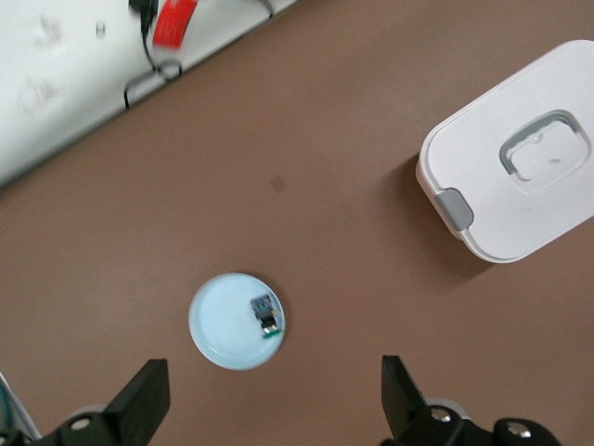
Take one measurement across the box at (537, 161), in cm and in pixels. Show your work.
Physical span ≈ 23.6 cm
Edge pixels: (491, 89), (577, 225)
Span in pixels = √((577 - 491)² + (225 - 89)²) = 161 px
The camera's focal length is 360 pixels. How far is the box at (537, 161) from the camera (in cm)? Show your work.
Depth = focal length · physical span / span in pixels = 360 · 23.6 / 161 = 52.8 cm
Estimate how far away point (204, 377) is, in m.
0.717
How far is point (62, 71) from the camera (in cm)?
66.9
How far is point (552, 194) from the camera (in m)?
0.524
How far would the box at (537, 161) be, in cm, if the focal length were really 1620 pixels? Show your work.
Depth = focal length · physical span / span in pixels = 1620 · 23.6 / 161 = 237.5 cm
